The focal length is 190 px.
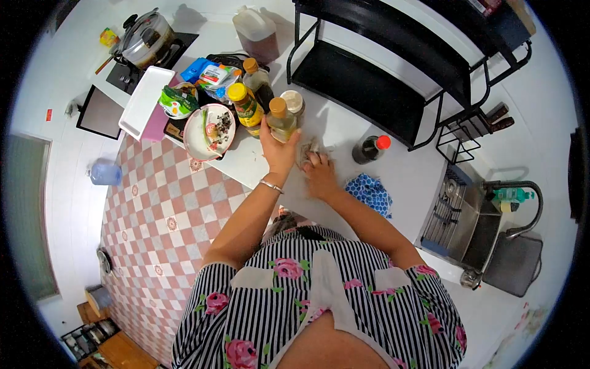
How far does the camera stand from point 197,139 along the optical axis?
1.711 ft

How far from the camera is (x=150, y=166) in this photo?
1475 mm

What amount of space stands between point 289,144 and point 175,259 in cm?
175.9

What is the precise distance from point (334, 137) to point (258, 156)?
25.3 centimetres

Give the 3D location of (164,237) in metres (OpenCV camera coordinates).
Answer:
(-1.238, 0.600, 1.396)

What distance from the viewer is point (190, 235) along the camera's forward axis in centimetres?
142.3

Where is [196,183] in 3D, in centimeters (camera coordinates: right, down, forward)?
(-83.1, 7.9, 143.4)

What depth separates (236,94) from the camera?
338mm

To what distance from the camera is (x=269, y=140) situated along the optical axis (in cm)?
43.1

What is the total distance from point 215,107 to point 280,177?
0.318 m

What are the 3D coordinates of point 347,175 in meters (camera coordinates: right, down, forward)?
(0.172, 0.003, 0.608)

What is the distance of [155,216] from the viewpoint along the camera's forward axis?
1461mm

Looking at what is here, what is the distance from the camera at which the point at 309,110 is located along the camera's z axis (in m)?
0.608

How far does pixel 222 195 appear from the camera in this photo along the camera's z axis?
4.774ft

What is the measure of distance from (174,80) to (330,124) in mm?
588

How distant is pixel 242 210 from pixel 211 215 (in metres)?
1.233

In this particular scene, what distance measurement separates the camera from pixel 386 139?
0.409 m

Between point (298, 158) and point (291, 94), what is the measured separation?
197 millimetres
